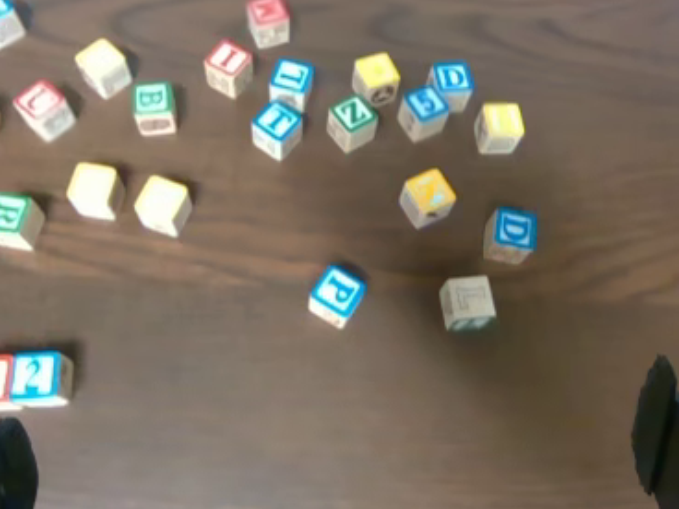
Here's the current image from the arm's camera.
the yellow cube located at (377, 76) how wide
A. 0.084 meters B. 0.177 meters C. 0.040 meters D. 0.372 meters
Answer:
C. 0.040 meters
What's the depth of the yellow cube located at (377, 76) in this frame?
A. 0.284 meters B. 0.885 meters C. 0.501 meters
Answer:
C. 0.501 meters
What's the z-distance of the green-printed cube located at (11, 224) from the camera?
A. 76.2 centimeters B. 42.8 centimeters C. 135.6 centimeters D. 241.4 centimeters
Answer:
B. 42.8 centimeters
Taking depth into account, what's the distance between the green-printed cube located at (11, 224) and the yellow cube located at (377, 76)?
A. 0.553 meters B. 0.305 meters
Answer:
B. 0.305 meters
